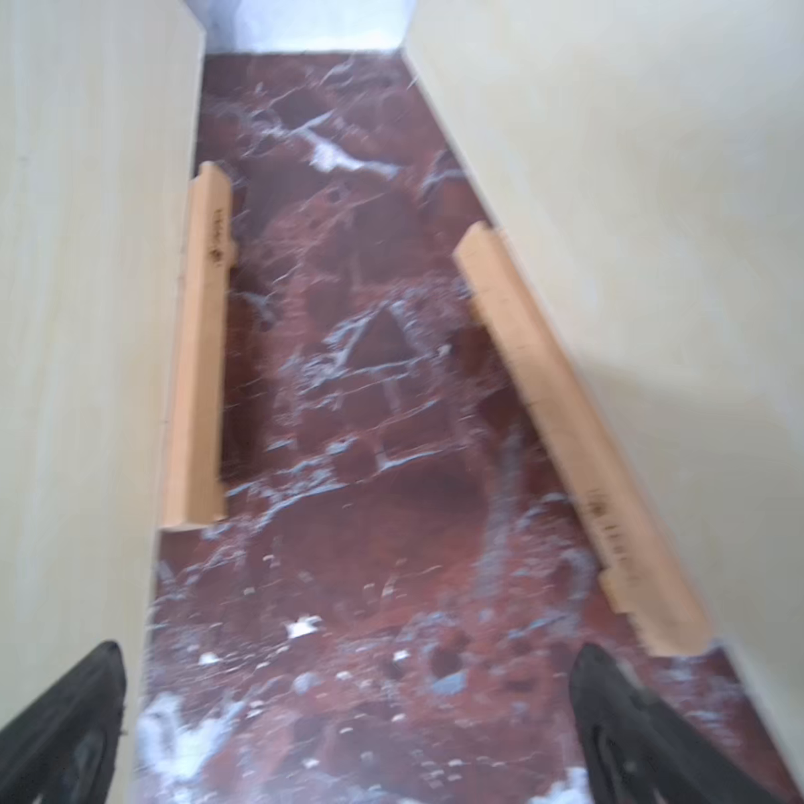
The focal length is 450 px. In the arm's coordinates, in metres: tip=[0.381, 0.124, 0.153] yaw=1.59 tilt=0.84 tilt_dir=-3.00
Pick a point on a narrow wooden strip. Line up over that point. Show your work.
Narrow wooden strip: at (642, 579)
Spot straight below the gripper: (383, 622)
Offset right in the image ≈ 0.104 m
Offset up in the image ≈ 0.019 m
Image right, in the arm's axes = (cos(yaw), sin(yaw)) = (cos(1.59), sin(1.59)) = (-0.019, 1.000)
Image up, in the arm's axes = (-sin(yaw), cos(yaw)) = (-1.000, -0.019)
Move = offset right × image right + offset up × image up = 0.104 × (-0.019, 1.000) + 0.019 × (-1.000, -0.019) = (-0.021, 0.104) m
Target = tip + move = (0.381, 0.124) + (-0.021, 0.104) = (0.360, 0.228) m
Distance to move = √((-0.021)² + 0.104²) = 0.106 m
Lined up before the move (within 0.02 m)? 0.106 ≥ 0.02, so no
